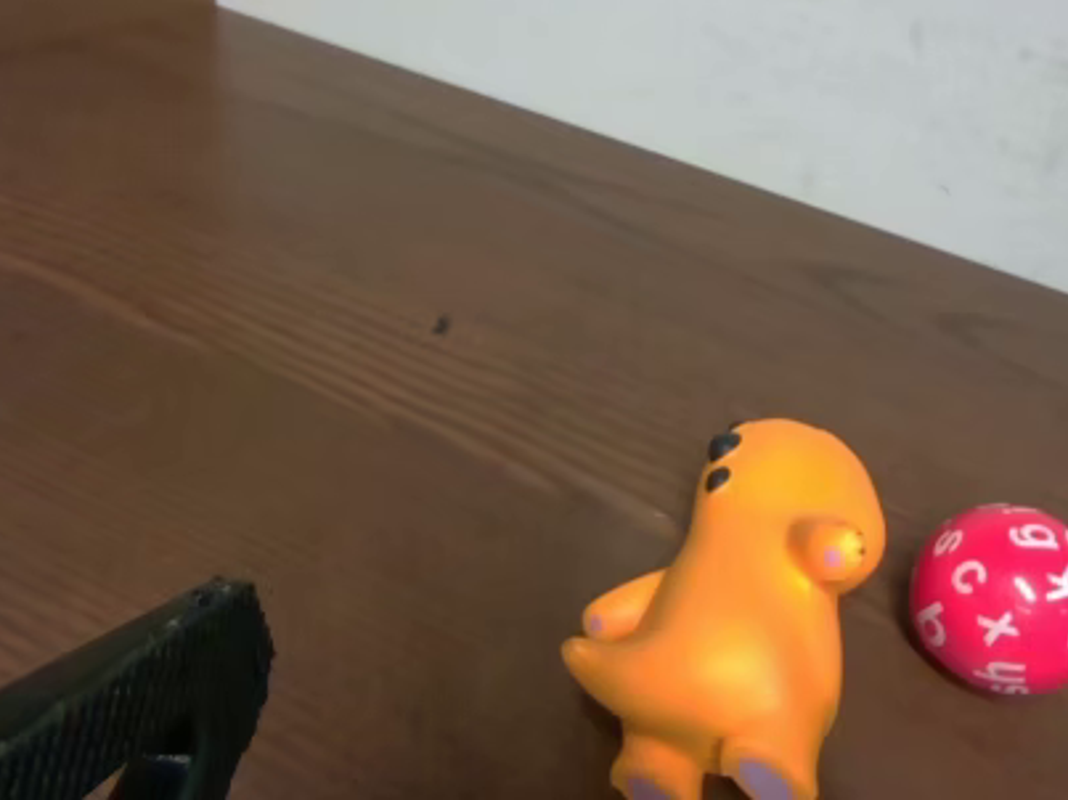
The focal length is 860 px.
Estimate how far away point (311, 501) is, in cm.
30.8
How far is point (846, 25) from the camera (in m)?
0.55
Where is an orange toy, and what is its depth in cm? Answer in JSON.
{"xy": [711, 652], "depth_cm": 22.1}
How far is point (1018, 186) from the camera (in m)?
0.57
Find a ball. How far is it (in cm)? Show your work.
Position in the image: (1011, 578)
Edge pixels: (975, 683), (1030, 509)
Size in pixels = √((1030 - 975)² + (683 - 509)²) = 182 px
Actual size ≈ 6.2 cm
Depth = focal length · actual size / size in pixels = 860 · 6.2 / 182 = 29.3 cm
